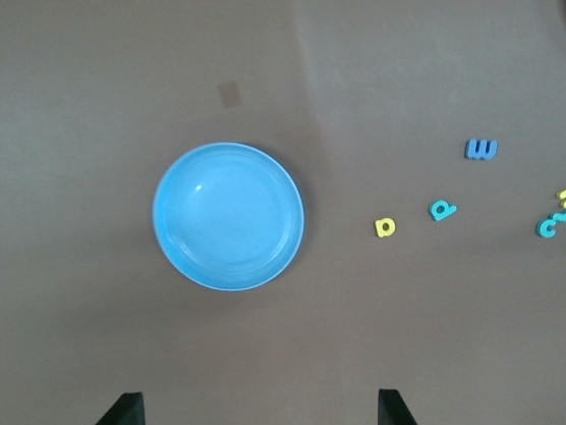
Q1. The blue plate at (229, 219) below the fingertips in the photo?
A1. no

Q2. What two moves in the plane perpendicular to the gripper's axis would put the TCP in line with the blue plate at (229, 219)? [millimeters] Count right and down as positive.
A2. -70, -69

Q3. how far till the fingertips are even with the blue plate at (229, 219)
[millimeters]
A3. 382

